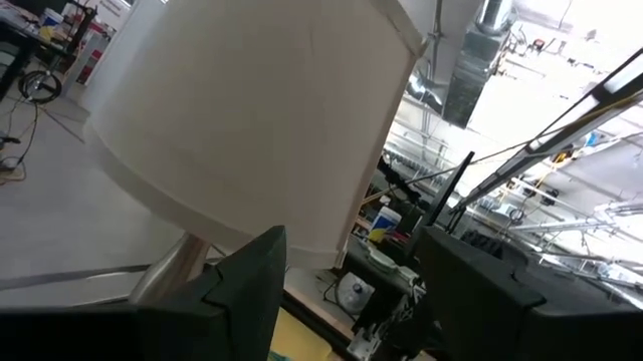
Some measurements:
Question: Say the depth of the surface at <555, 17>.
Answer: Depth: 236.9 cm.

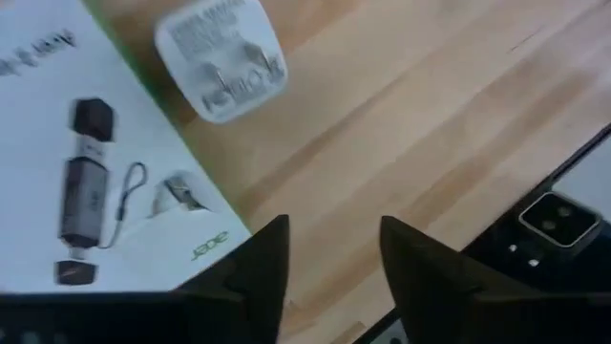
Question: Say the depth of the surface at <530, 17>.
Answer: Depth: 19.1 cm.

